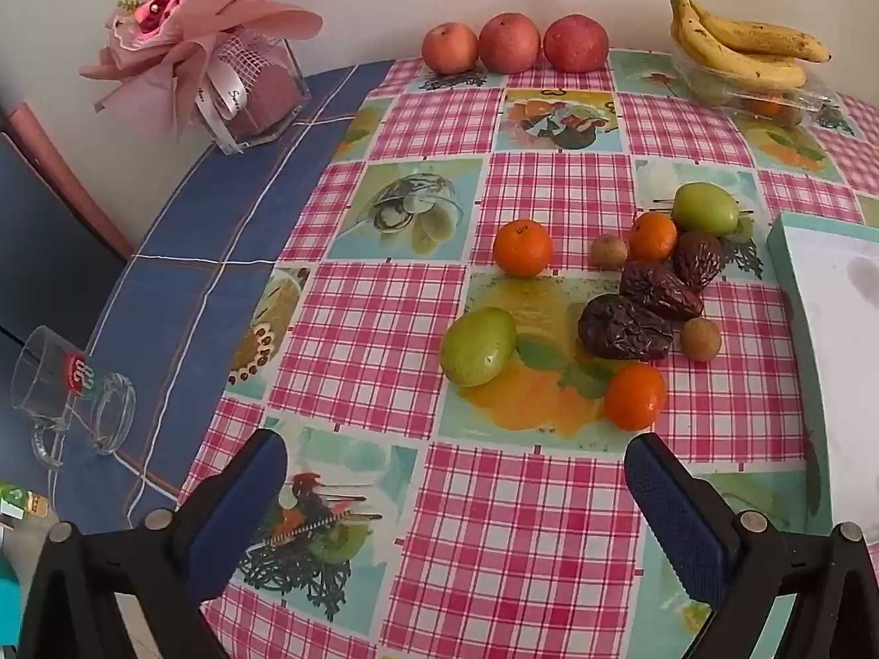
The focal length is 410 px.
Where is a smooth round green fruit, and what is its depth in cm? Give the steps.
Location: (479, 342)
Edge pixels: (454, 383), (500, 308)
Span in pixels = sqrt((500 - 454)**2 + (383 - 308)**2) = 88 px
Real span ~ 4.9 cm
Distance = focal length * real span / span in pixels = 410 * 4.9 / 88 = 22.8 cm
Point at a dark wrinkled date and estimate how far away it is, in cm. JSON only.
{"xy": [616, 326], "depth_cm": 20.8}
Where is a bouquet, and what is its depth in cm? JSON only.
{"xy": [204, 40], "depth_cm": 25.0}
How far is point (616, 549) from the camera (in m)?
0.172
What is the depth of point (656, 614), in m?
0.147
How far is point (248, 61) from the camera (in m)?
0.328
